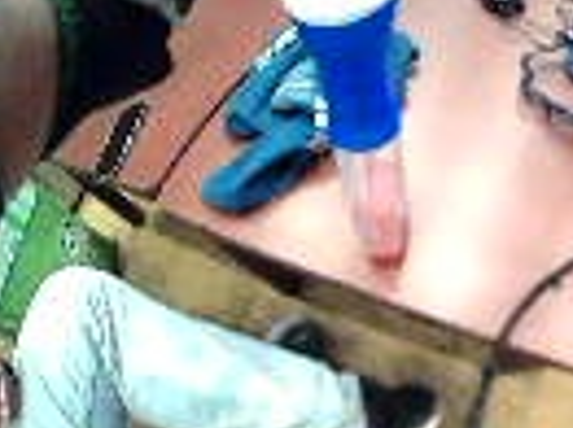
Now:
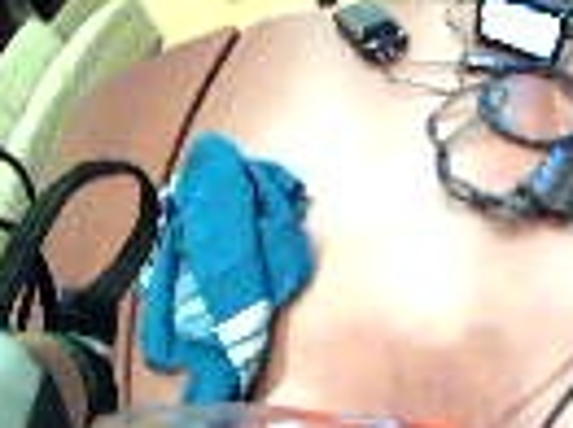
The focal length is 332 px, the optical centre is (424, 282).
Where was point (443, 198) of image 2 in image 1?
[518, 109]
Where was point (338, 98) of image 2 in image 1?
[461, 21]
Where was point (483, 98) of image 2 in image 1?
[568, 55]
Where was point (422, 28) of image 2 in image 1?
[537, 3]
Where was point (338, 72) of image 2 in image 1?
[463, 6]
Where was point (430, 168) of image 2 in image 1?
[515, 85]
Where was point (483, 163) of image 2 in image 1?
[558, 92]
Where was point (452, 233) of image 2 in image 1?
[518, 131]
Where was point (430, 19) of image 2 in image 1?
[545, 1]
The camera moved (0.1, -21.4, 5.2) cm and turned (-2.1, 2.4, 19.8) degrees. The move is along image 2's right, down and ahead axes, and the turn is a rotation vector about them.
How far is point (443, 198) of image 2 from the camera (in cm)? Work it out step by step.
In image 1: (518, 109)
Lens distortion: too large to triangulate
Estimated depth ≈ 37.1 cm
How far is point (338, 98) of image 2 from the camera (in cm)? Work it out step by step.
In image 1: (461, 21)
Lens distortion: too large to triangulate
Estimated depth ≈ 40.5 cm
